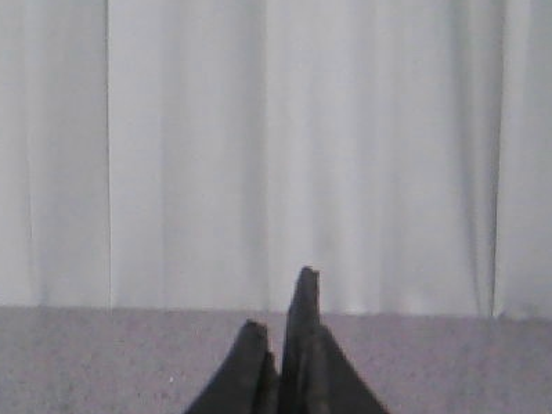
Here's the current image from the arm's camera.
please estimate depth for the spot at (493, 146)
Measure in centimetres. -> 72.8 centimetres or so.
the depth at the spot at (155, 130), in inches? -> Looks like 29.3 inches.
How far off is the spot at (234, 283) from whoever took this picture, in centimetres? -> I'd say 77.7 centimetres.
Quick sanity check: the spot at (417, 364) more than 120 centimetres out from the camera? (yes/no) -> no
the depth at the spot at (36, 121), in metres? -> It's about 0.748 metres away.
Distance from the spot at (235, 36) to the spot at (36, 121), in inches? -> I'd say 9.3 inches.
